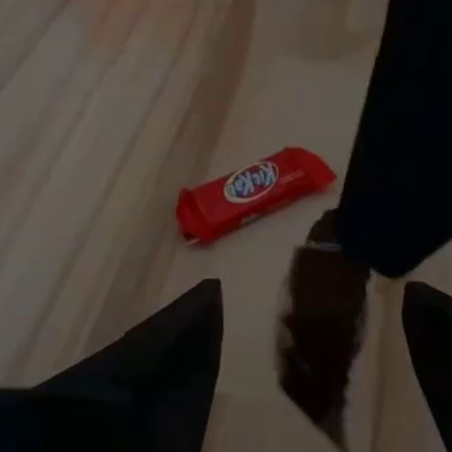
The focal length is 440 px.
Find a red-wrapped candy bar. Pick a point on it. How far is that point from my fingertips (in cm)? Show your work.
Where the fingertips would meet: at (320, 305), depth ≈ 11.0 cm
Red-wrapped candy bar: at (217, 206), depth ≈ 23.7 cm
Ahead = object depth − fingertip depth = 23.7 − 11.0 = 12.7 cm
Right of the fingertips ≈ -4.4 cm
Down from the fingertips ≈ -3.1 cm
Total distance = √(ahead² + right² + down²) = √(12.7² + (-4.4)² + (-3.1)²) = 13.8 cm
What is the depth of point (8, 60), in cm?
29.0
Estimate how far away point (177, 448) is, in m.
0.075
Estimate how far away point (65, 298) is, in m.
0.215
